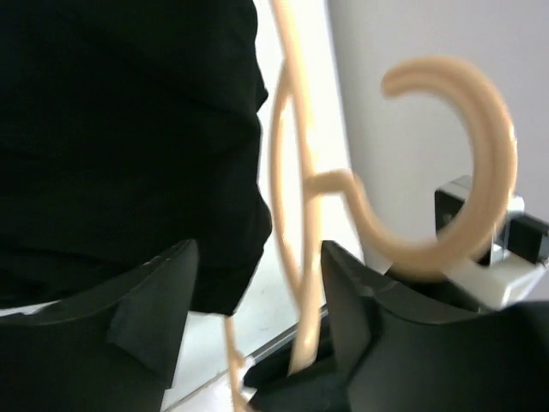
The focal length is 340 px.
[request] How much more distant than the surface at column 58, row 347 is the surface at column 523, row 121?
[reply] about 50.1 centimetres
[request] So how far is the surface at column 166, row 280 from the surface at column 353, row 146?
[reply] about 70.0 centimetres
[request] Give me the difference in range between the surface at column 470, row 15 and the surface at column 166, row 280, the first being farther.
[reply] about 47.5 centimetres
[request] Judging from the image, how far is the surface at column 420, row 189 from the surface at column 523, row 121?
[reply] about 20.2 centimetres
